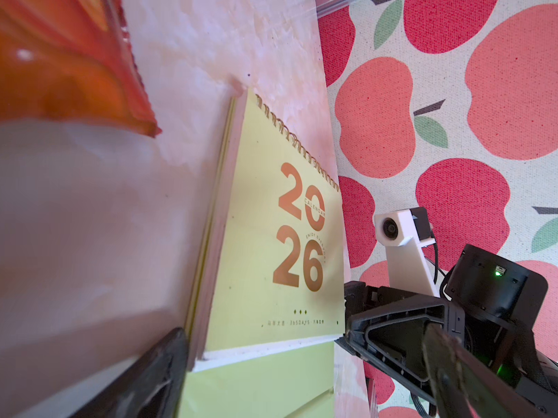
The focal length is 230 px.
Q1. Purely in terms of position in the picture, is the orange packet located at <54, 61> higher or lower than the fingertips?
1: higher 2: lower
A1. 1

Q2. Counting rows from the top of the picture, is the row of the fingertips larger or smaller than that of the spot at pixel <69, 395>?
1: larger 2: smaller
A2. 2

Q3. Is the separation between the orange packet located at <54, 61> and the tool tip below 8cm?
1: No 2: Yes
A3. 1

